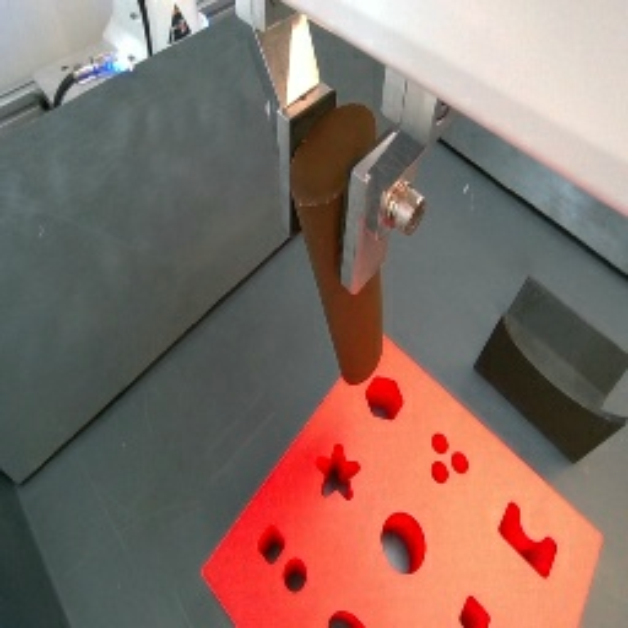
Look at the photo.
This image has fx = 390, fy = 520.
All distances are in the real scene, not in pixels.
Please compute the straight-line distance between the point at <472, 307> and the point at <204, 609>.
37.7 centimetres.
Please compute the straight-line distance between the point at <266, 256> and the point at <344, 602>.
30.6 centimetres.
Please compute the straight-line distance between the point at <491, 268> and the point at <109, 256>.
45.4 centimetres.
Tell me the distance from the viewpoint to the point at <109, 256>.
38.8 centimetres.
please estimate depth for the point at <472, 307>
46.8 centimetres.
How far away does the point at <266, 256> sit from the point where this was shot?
48.5 centimetres.
